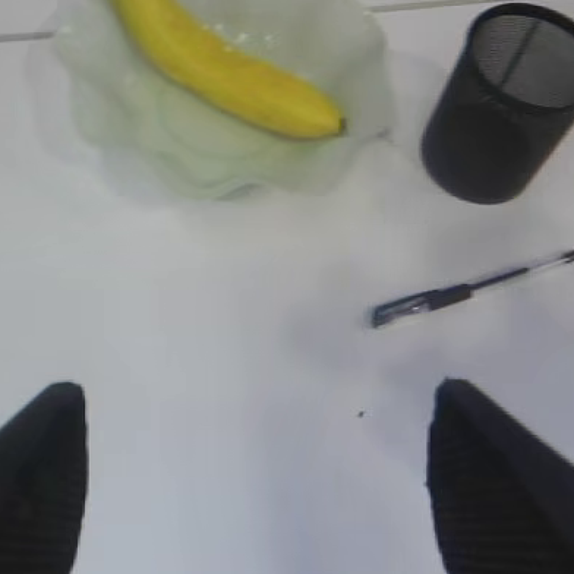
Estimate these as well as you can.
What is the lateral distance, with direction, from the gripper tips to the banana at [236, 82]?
10 millimetres left or so.
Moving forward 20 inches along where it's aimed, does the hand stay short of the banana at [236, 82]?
nope
